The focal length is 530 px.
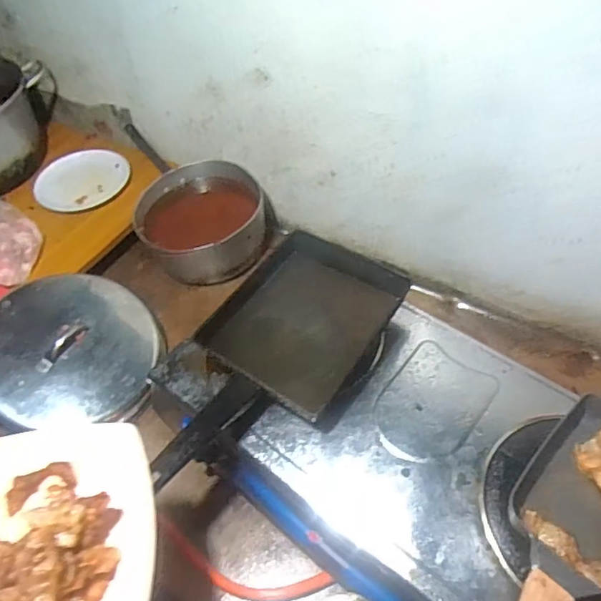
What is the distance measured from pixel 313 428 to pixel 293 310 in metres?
0.17

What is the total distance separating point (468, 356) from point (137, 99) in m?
0.77

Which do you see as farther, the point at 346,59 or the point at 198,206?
the point at 198,206

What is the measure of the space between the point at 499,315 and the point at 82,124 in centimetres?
95.7

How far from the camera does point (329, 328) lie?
0.75 m

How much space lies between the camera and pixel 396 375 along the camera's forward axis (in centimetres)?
71.2

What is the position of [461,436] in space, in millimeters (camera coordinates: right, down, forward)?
(199, 168, 652)

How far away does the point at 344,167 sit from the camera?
2.807ft

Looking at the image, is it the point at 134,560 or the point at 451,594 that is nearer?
the point at 134,560

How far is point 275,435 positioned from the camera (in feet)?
2.24

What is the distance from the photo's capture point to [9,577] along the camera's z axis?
1.463 feet

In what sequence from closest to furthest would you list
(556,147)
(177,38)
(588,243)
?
(556,147) < (588,243) < (177,38)

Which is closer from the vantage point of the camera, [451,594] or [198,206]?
[451,594]

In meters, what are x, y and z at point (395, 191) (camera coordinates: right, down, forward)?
(0.150, -0.172, 0.834)

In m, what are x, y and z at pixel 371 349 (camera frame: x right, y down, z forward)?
(0.100, 0.069, 0.738)

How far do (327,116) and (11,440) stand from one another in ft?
1.96

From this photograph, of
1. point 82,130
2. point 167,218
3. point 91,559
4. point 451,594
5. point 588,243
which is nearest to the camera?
point 91,559

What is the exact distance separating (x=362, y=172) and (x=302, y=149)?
0.369 ft

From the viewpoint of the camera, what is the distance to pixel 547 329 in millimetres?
856

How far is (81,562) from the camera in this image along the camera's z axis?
472mm

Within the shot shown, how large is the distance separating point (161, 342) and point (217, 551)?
342 millimetres

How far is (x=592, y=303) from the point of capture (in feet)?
2.57

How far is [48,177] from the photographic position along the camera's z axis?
3.455ft
